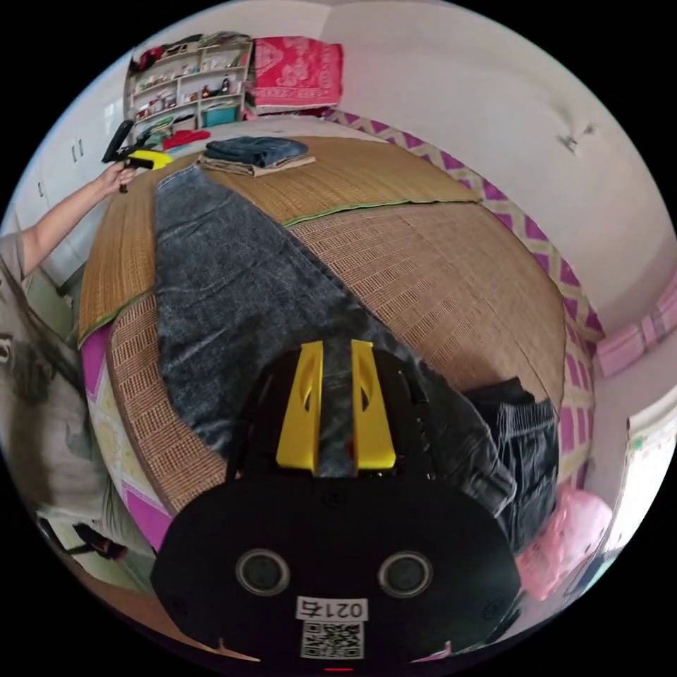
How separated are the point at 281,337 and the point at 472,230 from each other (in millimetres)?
888

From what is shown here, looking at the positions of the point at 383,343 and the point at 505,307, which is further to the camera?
the point at 505,307

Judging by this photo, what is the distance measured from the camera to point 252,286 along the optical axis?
0.30m

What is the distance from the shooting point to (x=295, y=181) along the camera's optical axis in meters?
0.48

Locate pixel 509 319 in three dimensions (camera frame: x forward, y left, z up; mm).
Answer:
(473, -508, 72)

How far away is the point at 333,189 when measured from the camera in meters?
0.50

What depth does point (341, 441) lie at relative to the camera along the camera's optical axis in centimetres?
23.9

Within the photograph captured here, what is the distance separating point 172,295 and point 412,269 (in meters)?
0.49

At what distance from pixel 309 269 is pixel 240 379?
213 millimetres

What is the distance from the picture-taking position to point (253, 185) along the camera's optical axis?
1.451 feet

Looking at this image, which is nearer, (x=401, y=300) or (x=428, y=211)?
(x=401, y=300)

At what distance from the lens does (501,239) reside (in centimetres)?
77.1

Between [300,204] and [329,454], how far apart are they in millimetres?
539

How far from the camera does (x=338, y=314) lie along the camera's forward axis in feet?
1.02

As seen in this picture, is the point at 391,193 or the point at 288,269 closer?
the point at 288,269

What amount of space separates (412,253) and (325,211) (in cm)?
24.3

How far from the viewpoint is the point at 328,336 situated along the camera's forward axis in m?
0.29

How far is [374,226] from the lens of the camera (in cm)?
46.3

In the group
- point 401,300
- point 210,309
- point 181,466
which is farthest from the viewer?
point 401,300

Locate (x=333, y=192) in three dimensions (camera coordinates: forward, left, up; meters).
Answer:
(0.492, 0.021, 0.443)

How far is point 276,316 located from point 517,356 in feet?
1.96

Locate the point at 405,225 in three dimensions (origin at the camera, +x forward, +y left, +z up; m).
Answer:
(0.507, -0.187, 0.344)

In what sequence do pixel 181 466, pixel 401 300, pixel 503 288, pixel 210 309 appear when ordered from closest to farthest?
1. pixel 181 466
2. pixel 210 309
3. pixel 401 300
4. pixel 503 288
